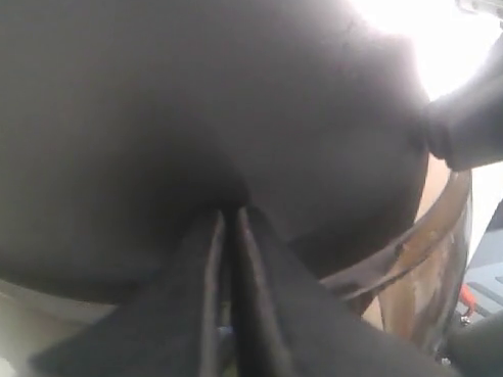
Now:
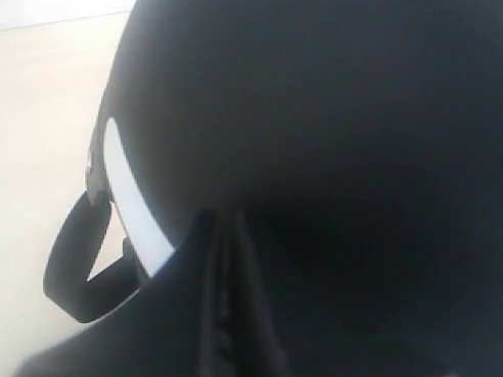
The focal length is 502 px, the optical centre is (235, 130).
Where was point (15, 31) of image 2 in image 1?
out of view
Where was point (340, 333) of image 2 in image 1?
on the gripper
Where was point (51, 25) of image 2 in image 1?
out of view
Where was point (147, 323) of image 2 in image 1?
on the gripper
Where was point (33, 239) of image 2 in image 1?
out of view
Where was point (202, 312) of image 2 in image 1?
on the gripper
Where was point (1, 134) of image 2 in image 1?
out of view
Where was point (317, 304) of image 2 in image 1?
on the gripper
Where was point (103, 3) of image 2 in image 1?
out of view
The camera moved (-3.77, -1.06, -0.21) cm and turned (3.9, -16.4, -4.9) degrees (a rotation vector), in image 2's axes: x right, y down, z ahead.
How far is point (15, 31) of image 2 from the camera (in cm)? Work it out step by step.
Same point in image 1: out of view, so can't triangulate
Depth by eye ≈ 60.0 cm
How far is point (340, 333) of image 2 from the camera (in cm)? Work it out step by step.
Same point in image 1: it moves with the camera, so can't triangulate
Depth by eye ≈ 6.6 cm
